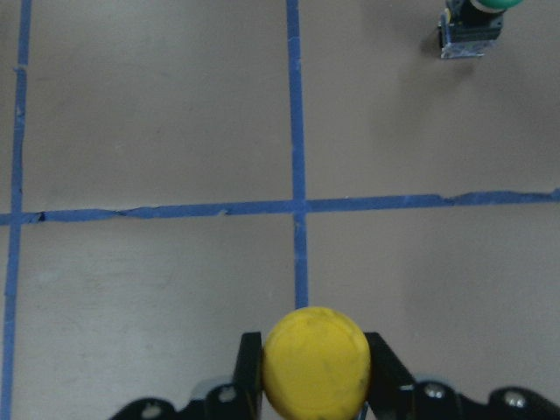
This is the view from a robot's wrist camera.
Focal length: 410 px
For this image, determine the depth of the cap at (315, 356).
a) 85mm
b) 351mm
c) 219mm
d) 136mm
d)
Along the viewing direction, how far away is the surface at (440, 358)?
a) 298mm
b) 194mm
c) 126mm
a)
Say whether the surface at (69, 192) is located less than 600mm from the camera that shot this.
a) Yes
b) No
a)
